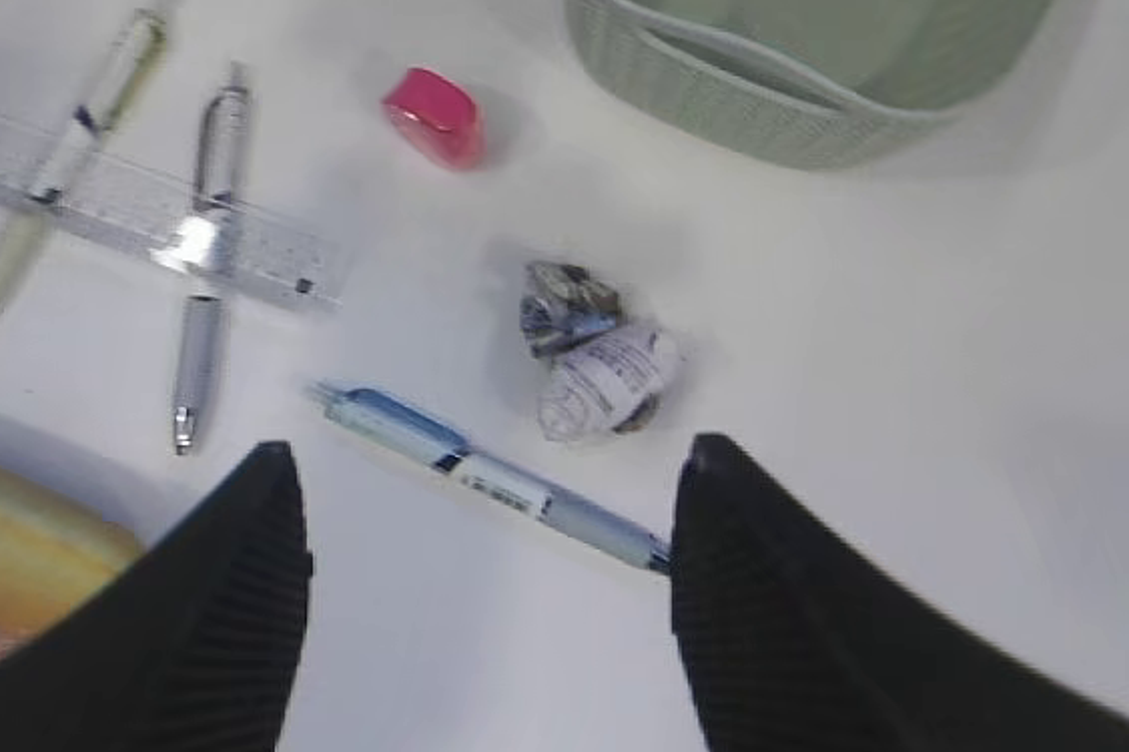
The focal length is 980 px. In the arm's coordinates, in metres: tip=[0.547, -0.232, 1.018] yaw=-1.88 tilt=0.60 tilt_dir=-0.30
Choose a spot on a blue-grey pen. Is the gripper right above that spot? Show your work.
Blue-grey pen: at (488, 478)
Spot straight below the gripper: (476, 440)
Error right in the image ≈ 0.004 m
Error up in the image ≈ -0.012 m
Image right, in the arm's axes = (cos(yaw), sin(yaw)) = (cos(-1.88), sin(-1.88)) = (-0.304, -0.953)
Image up, in the arm's axes = (-sin(yaw), cos(yaw)) = (0.953, -0.304)
Move = error right × image right + error up × image up = 0.004 × (-0.304, -0.953) + (-0.012) × (0.953, -0.304) = (-0.013, 0.000) m
Target = tip + move = (0.547, -0.232) + (-0.013, 0.000) = (0.534, -0.232) m
Distance to move = √((-0.013)² + 0.000²) = 0.013 m
Lined up (within 0.02 m)? 0.013 < 0.02, so yes
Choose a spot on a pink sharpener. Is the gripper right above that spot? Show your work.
Pink sharpener: at (432, 117)
Spot straight below the gripper: (476, 440)
Error right in the image ≈ -0.014 m
Error up in the image ≈ 0.113 m
Image right, in the arm's axes = (cos(yaw), sin(yaw)) = (cos(-1.88), sin(-1.88)) = (-0.304, -0.953)
Image up, in the arm's axes = (-sin(yaw), cos(yaw)) = (0.953, -0.304)
Move = error right × image right + error up × image up = -0.014 × (-0.304, -0.953) + 0.113 × (0.953, -0.304) = (0.112, -0.021) m
Target = tip + move = (0.547, -0.232) + (0.112, -0.021) = (0.659, -0.253) m
Distance to move = √(0.112² + (-0.021)²) = 0.114 m
Lined up (within 0.02 m)? 0.114 ≥ 0.02, so no
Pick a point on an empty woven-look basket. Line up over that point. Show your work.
Empty woven-look basket: at (748, 77)
Spot straight below the gripper: (476, 440)
Error right in the image ≈ 0.085 m
Error up in the image ≈ 0.111 m
Image right, in the arm's axes = (cos(yaw), sin(yaw)) = (cos(-1.88), sin(-1.88)) = (-0.304, -0.953)
Image up, in the arm's axes = (-sin(yaw), cos(yaw)) = (0.953, -0.304)
Move = error right × image right + error up × image up = 0.085 × (-0.304, -0.953) + 0.111 × (0.953, -0.304) = (0.080, -0.115) m
Target = tip + move = (0.547, -0.232) + (0.080, -0.115) = (0.627, -0.347) m
Distance to move = √(0.080² + (-0.115)²) = 0.140 m
Lined up already (within 0.02 m)? 0.140 ≥ 0.02, so no
